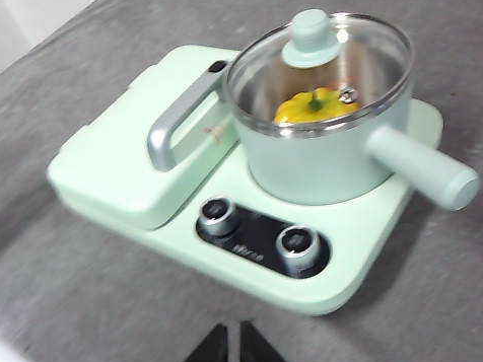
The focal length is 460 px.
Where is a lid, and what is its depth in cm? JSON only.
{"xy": [326, 72], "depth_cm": 38.1}
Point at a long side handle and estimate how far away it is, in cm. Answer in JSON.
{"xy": [158, 141], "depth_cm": 42.3}
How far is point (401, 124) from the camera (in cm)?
37.0
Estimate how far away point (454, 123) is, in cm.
50.5
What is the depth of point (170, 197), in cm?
43.2
